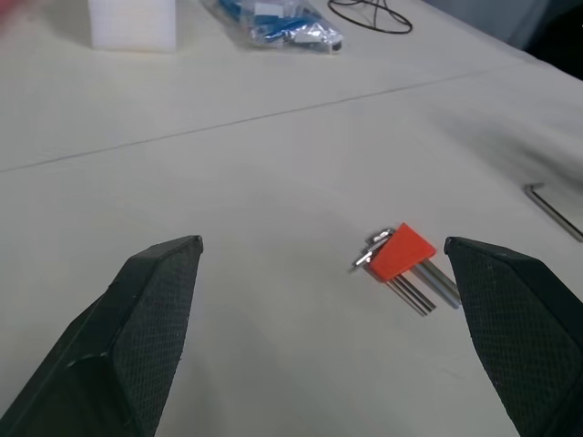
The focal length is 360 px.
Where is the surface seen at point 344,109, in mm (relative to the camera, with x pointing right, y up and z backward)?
(52, 114, -366)

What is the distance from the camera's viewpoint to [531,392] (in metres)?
0.067

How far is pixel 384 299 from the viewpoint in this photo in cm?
21.1

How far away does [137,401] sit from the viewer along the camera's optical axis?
0.062 metres

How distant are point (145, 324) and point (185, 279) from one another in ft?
0.077

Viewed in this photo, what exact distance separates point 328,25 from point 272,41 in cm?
8.2

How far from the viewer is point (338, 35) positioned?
44.8 cm

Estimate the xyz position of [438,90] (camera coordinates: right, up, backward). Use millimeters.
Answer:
(186, 169, -459)

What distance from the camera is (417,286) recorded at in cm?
22.3

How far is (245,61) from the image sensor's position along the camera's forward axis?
0.395 m

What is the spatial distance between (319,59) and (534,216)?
0.296 metres

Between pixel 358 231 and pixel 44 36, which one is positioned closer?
pixel 358 231

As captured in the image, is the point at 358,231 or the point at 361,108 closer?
the point at 358,231

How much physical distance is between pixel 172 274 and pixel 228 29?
1.474 ft

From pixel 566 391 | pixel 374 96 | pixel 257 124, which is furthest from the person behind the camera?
pixel 374 96

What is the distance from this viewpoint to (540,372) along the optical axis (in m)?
0.065

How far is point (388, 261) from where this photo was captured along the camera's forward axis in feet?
0.751

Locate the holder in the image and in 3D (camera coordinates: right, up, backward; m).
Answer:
(401, 253), at (0.070, -0.021, -0.235)
